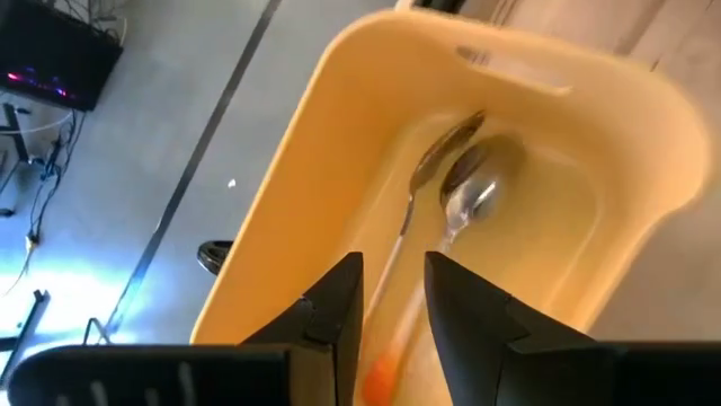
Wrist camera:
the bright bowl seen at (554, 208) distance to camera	0.18 m
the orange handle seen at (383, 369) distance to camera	0.21 m
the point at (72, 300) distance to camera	2.04 m
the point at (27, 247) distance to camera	2.34 m
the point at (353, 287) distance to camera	0.08 m
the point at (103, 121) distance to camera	2.14 m
